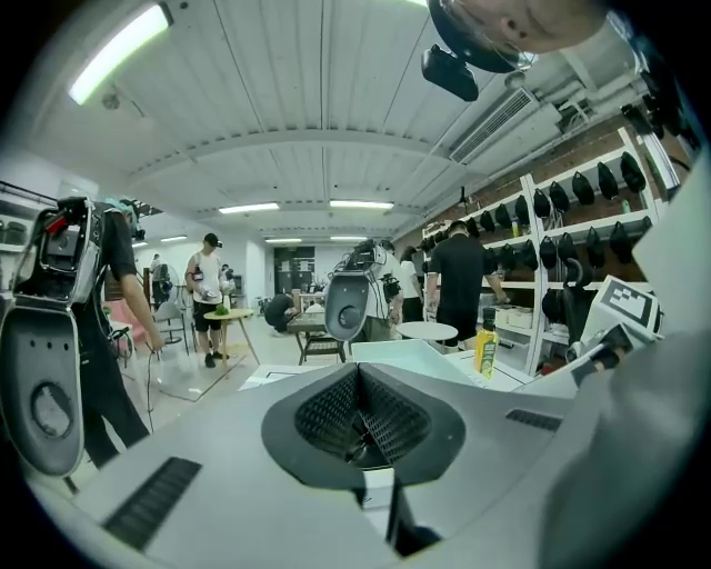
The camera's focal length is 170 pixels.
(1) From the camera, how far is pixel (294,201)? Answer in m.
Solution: about 3.76 metres
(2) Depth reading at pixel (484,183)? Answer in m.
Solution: about 2.18 metres
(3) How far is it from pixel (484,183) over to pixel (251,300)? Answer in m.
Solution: about 6.60 metres
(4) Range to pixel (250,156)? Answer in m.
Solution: about 1.98 metres
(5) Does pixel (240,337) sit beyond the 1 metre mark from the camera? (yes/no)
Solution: yes
